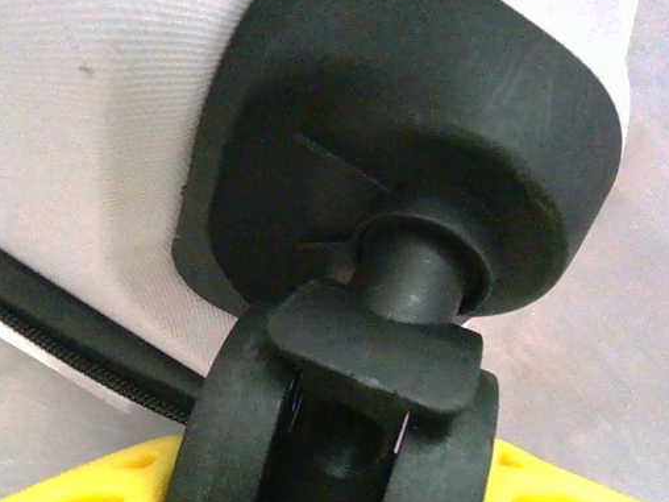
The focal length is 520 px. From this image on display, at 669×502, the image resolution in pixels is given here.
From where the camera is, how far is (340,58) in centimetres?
7.6

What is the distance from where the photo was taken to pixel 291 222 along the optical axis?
3.56 inches

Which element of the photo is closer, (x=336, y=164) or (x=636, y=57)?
(x=336, y=164)

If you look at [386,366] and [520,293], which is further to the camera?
[520,293]

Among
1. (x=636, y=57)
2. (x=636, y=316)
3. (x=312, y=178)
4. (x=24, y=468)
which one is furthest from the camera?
(x=636, y=57)

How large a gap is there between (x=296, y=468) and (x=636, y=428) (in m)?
0.348

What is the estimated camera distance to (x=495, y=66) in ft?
0.253

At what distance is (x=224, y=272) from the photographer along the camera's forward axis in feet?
0.346

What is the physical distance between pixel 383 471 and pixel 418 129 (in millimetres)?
48

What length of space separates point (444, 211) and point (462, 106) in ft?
0.049

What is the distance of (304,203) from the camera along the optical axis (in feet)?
0.287

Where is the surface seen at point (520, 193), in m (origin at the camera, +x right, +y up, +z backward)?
(0.027, 0.008, -0.077)

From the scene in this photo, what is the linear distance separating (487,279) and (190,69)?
2.30 inches

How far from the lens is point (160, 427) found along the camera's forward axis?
24.8 centimetres

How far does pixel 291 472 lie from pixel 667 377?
15.20 inches

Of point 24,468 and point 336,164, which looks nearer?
point 336,164

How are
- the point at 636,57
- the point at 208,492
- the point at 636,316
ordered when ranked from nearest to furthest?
the point at 208,492, the point at 636,316, the point at 636,57

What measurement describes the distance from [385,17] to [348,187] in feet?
0.082

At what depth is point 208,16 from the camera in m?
0.081

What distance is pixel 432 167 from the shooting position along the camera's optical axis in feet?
0.255

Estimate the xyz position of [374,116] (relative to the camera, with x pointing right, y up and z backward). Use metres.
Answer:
(0.006, 0.019, -0.076)

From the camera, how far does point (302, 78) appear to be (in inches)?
3.07

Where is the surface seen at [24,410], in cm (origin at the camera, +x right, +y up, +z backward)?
(-14.8, -7.6, -23.3)
